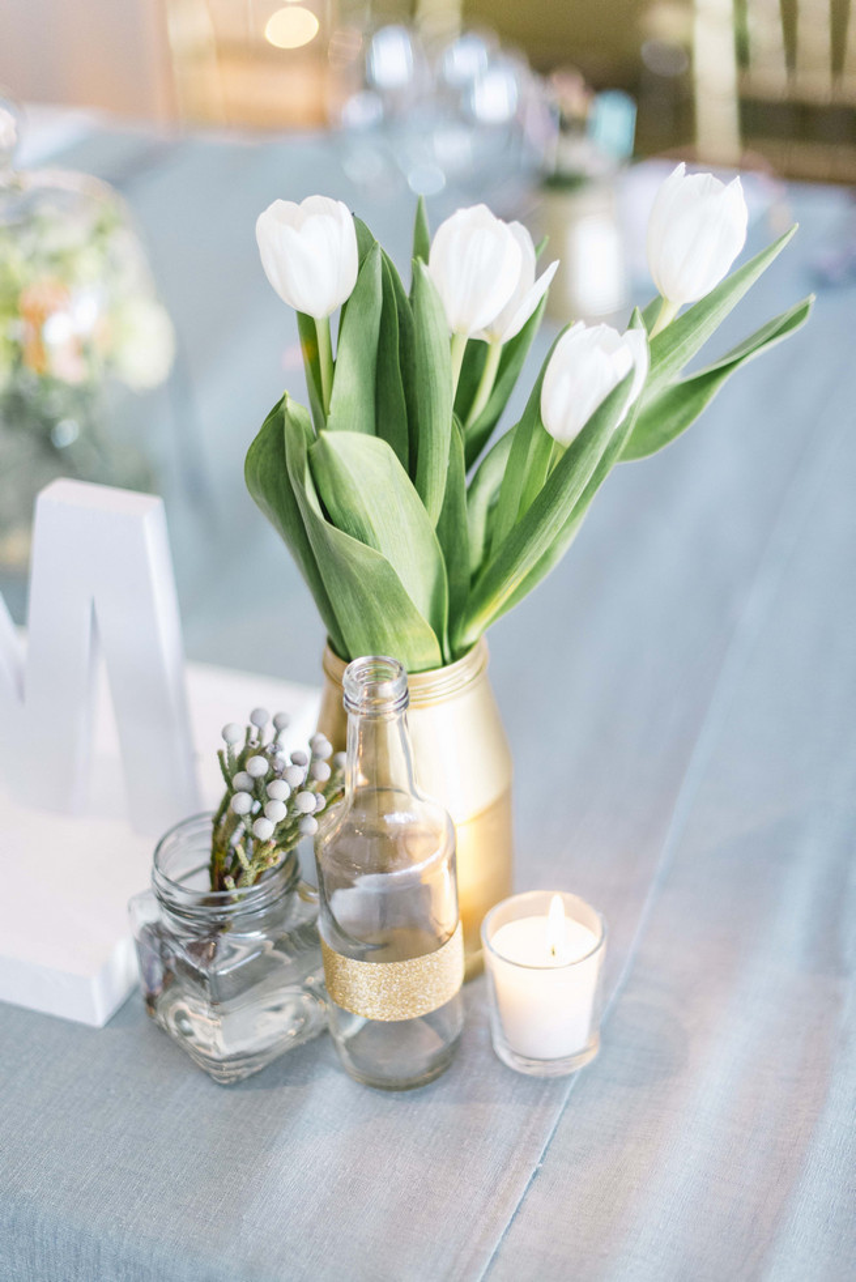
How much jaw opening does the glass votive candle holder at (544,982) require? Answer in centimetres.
4.9 cm
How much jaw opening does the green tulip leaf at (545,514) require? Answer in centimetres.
3.4 cm
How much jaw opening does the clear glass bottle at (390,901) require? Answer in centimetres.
5.6 cm
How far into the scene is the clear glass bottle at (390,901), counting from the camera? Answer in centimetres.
78.6 cm
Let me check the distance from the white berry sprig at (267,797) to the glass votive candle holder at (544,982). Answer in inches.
5.5 in
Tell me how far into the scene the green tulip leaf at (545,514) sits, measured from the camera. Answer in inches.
29.8 in
